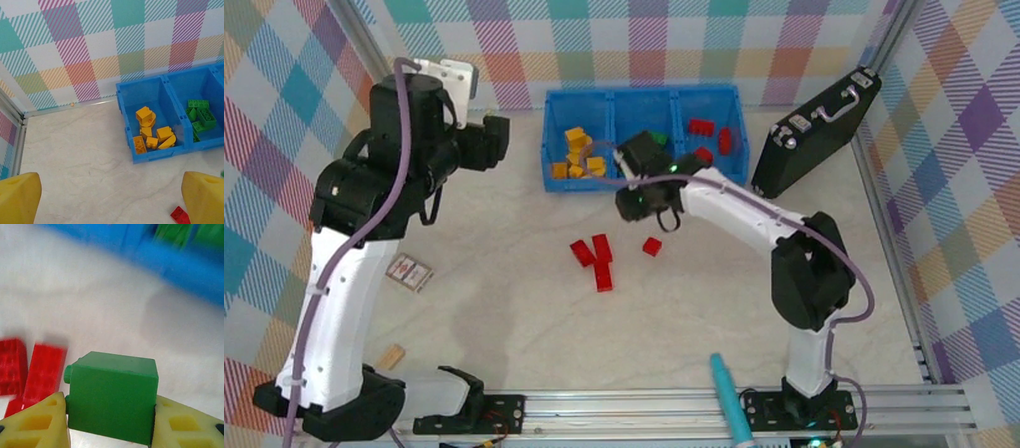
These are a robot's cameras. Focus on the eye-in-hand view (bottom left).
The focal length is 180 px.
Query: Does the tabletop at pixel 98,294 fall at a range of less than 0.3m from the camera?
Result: Yes.
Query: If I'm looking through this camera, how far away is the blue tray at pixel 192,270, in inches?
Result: 6.1in.
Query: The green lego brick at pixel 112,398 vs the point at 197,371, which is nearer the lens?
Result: The green lego brick at pixel 112,398.
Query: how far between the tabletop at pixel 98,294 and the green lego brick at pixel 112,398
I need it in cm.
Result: 15.2cm.
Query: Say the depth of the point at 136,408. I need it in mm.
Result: 81mm.
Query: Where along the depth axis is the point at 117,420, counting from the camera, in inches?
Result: 3.3in.
